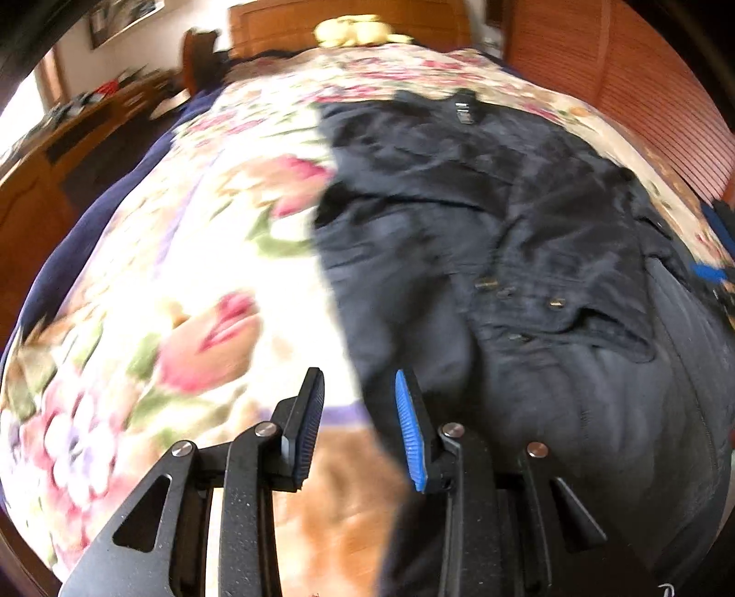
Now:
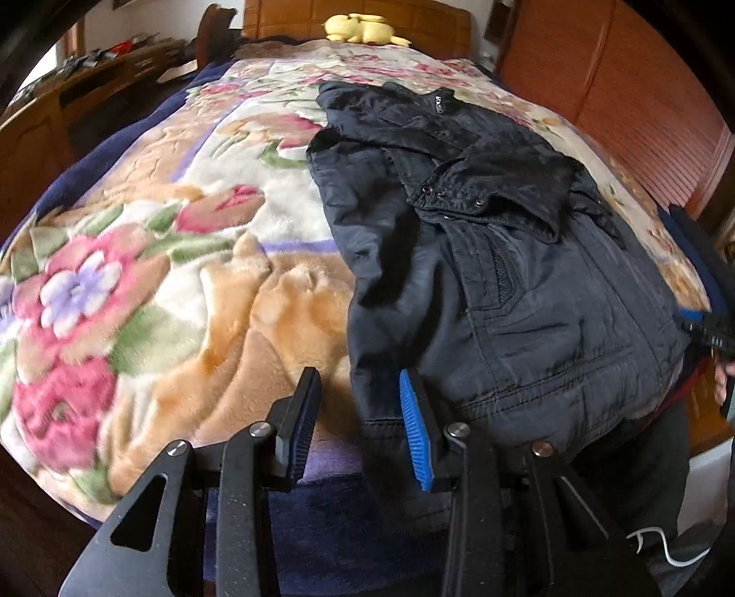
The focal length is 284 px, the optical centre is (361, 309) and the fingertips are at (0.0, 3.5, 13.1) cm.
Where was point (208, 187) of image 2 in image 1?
[192, 295]
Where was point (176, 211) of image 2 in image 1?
[158, 345]
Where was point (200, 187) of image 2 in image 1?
[181, 299]
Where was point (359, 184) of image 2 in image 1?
[390, 299]
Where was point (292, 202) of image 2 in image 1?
[299, 331]
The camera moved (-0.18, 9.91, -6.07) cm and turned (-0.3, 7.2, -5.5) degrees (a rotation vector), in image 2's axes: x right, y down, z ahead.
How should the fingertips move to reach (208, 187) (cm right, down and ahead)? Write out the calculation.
Match in image 1: (192, 295)
Lens distortion: too large to triangulate
Estimated depth: about 23.5 cm
Right of the camera: about -15.2 cm
Down from the camera: about -12.1 cm
From the fingertips = (right, down, depth) - fingertips = (-15.2, -12.1, 23.5) - (0.0, 3.5, 13.1) = (-15.2, -15.6, 10.4) cm
Would the fingertips close on that exact spot? no
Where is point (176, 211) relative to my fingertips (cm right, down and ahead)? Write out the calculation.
Match in image 1: (158, 345)
Lens distortion: too large to triangulate
Estimated depth: about 20.8 cm
Right of the camera: about -16.9 cm
Down from the camera: about -8.9 cm
From the fingertips = (right, down, depth) - fingertips = (-16.9, -8.9, 20.8) - (0.0, 3.5, 13.1) = (-16.9, -12.4, 7.7) cm
Would the fingertips close on that exact spot? no
